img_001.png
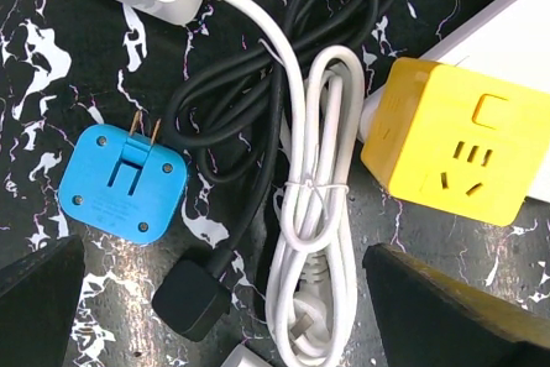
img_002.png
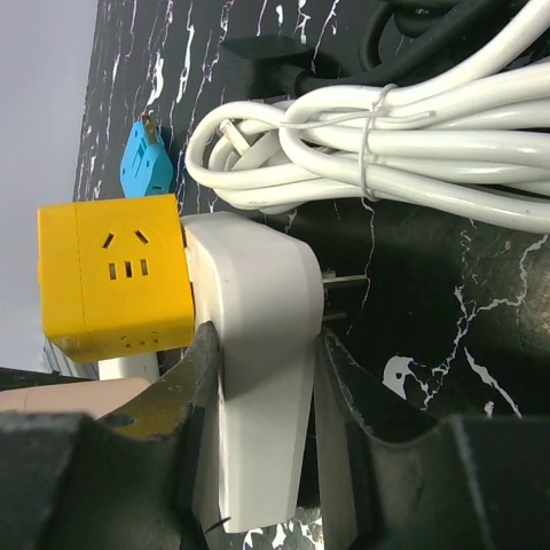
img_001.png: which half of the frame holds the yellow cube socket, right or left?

right

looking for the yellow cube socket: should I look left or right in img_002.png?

left

